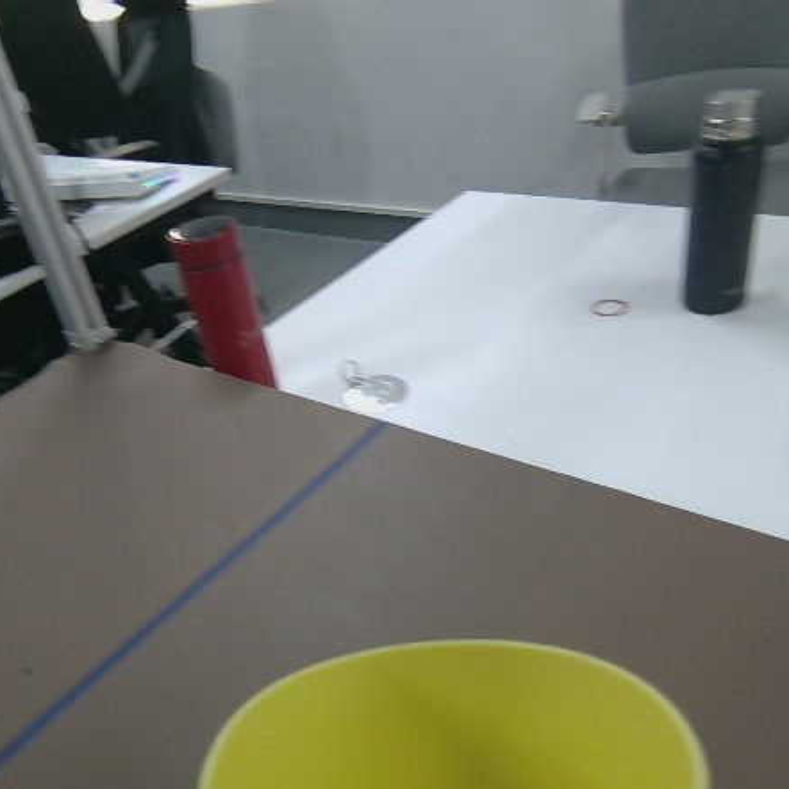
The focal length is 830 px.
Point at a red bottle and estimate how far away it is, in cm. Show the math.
Position in the image: (225, 304)
Edge pixels: (196, 316), (257, 296)
Apparent size = √((257 − 196)² + (316 − 296)²) = 64 px
True size ≈ 5.7 cm
Distance from the camera = focal length × true size / apparent size = 830 × 5.7 / 64 = 73.9 cm
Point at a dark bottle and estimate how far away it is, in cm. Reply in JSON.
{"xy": [720, 204], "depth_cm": 84.2}
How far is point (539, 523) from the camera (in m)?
0.546
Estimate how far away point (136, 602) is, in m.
0.528
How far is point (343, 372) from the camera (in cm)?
87.7
